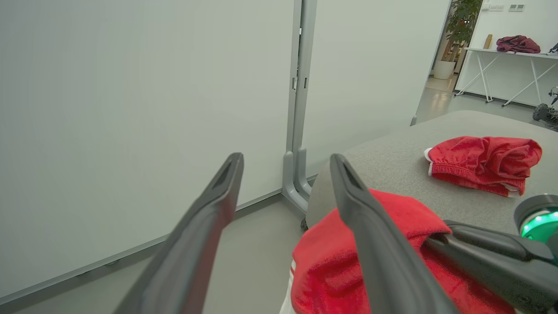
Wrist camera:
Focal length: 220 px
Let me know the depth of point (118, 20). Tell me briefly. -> Roughly 38.6 centimeters.
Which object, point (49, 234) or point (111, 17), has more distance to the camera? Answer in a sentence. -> My answer is point (49, 234).
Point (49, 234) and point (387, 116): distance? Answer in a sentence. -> It's about 131.8 centimeters.
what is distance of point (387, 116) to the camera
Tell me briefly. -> Somewhere near 113.0 centimeters.
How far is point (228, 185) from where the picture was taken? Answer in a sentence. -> I'd say 8.6 centimeters.
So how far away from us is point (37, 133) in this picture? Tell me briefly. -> Depth: 38.6 centimeters.
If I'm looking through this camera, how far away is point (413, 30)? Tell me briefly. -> Roughly 95.5 centimeters from the viewpoint.
